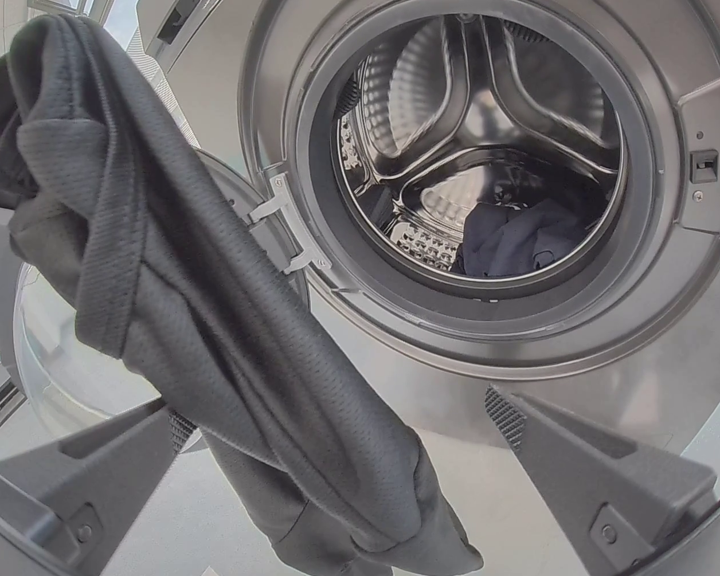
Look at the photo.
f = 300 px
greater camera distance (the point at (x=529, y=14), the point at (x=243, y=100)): the point at (x=243, y=100)
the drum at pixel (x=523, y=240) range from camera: 34.9 cm
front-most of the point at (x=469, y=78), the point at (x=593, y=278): the point at (x=593, y=278)
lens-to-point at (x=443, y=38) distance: 35.2 cm
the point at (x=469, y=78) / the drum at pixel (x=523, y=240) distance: 25.5 cm
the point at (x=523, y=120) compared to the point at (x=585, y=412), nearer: the point at (x=585, y=412)
